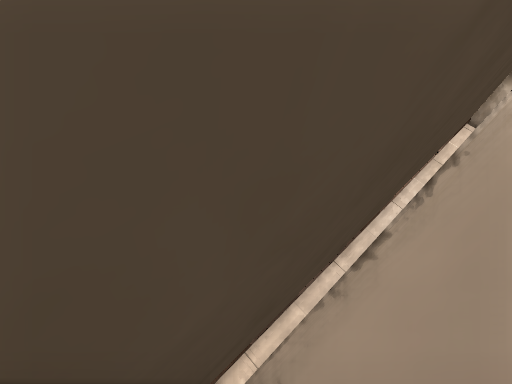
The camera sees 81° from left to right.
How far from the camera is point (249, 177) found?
204mm

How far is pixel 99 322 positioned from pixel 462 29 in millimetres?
473

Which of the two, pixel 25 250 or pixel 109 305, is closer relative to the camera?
pixel 25 250

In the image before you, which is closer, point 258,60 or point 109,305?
point 258,60

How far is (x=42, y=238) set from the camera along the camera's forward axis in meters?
0.110

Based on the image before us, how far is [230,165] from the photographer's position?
0.174 m

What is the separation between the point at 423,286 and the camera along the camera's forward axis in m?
0.076

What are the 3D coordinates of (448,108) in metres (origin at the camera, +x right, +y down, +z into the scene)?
(0.542, -0.235, 0.843)

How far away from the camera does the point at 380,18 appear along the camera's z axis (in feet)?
0.616

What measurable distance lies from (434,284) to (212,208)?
0.144 m

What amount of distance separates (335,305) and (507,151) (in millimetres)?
209

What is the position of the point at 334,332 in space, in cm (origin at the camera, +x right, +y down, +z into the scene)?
(3.9, 7.0, 14.9)

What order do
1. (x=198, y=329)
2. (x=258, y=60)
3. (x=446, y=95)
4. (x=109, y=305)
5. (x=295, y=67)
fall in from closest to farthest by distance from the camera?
1. (x=258, y=60)
2. (x=295, y=67)
3. (x=109, y=305)
4. (x=198, y=329)
5. (x=446, y=95)

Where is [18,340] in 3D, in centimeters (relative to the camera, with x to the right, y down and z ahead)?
(-11.1, 6.9, 14.0)

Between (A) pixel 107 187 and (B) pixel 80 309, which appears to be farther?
(B) pixel 80 309

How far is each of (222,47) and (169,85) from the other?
0.082ft

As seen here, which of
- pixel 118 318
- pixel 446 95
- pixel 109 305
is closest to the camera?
pixel 109 305

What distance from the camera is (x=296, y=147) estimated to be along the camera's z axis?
0.750 feet

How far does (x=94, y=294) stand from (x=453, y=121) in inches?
64.06

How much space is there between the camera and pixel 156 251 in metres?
0.179

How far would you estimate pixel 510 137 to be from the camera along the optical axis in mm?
159

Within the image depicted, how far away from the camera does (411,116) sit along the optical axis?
1.640ft

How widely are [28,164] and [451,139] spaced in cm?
325.3
